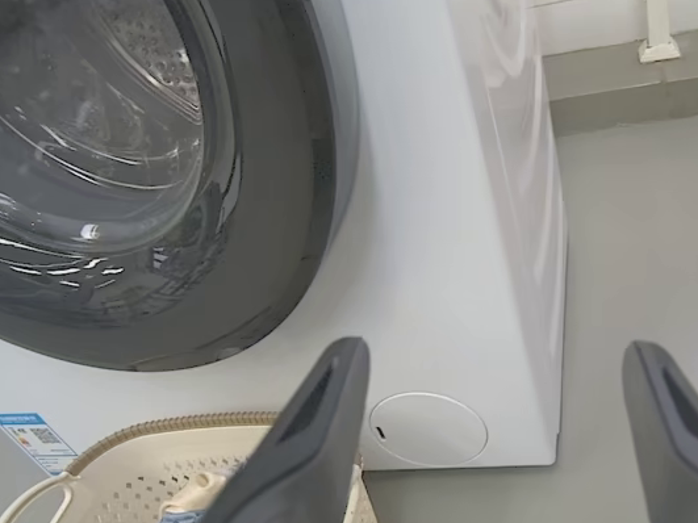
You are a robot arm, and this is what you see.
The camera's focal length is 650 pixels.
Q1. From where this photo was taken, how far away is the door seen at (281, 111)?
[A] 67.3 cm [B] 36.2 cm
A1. [B] 36.2 cm

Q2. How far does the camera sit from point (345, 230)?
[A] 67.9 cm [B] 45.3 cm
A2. [B] 45.3 cm

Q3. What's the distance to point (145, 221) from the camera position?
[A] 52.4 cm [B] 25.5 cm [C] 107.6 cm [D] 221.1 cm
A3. [A] 52.4 cm

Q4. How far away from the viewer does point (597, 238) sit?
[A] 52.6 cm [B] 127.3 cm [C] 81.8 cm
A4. [C] 81.8 cm

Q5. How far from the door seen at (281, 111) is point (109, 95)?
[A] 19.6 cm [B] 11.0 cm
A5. [A] 19.6 cm

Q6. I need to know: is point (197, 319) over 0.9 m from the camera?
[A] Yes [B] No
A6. [B] No

